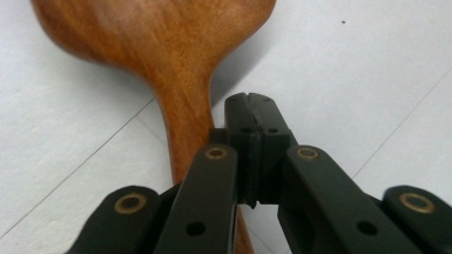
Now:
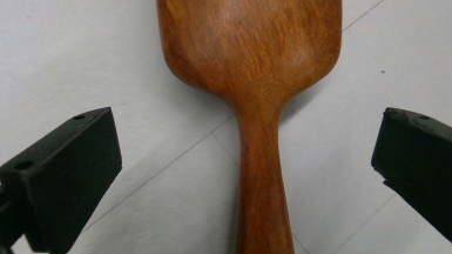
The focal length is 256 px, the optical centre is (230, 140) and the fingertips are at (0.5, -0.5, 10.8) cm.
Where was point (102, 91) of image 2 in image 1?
out of view
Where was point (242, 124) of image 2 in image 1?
[160, 101]
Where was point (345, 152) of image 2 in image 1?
[304, 123]
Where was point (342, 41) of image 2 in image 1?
out of view
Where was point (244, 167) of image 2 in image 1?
[173, 154]
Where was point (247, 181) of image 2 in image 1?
[178, 172]
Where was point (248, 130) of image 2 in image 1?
[168, 108]
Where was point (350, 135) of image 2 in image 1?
[308, 103]
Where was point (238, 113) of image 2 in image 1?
[153, 88]
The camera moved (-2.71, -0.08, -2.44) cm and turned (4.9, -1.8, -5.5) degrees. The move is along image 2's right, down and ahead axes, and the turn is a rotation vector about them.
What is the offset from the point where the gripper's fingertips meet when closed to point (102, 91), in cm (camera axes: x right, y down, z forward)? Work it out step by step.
In image 1: out of view, so can't triangulate
Depth ≈ 13.5 cm
Right of the camera = (x - centre x) × depth / focal length = (102 - 230) × 13.5 / 256 = -6.8 cm
Down from the camera = (y - centre y) × depth / focal length = (91 - 140) × 13.5 / 256 = -2.6 cm
Offset = (right, down, depth) - fingertips = (-6.8, -2.6, 13.5) - (0.5, -0.5, 10.8) = (-7.3, -2.1, 2.7) cm
If I closed now, would that point be between the fingertips? no
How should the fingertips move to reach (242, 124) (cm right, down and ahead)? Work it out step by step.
In image 1: (160, 101)
Lens distortion: small
With the camera's turn undone = (160, 101) rotated by (-4.9, 1.8, 5.5) degrees = (172, 117)
Disparity in x = 172 - 242 = -70 px
Pixels from centre = 172 - 230 = -58 px
Depth = (focal length × move right - pixels from centre × move ahead) / disparity = (256 × (-2.71) - (-58) × (-2.44)) / (-70) = (-693.76 - 141.52) / (-70) = -835.28 / (-70) = 11.9 cm
Right of the camera = (x - centre x) × depth / focal length = (242 - 230) × 11.9 / 256 = 0.6 cm
Down from the camera = (y - centre y) × depth / focal length = (124 - 140) × 11.9 / 256 = -0.7 cm
Offset = (right, down, depth) - fingertips = (0.6, -0.7, 11.9) - (0.5, -0.5, 10.8) = (0.1, -0.2, 1.1) cm
If I closed now, would that point be between the fingertips? maybe
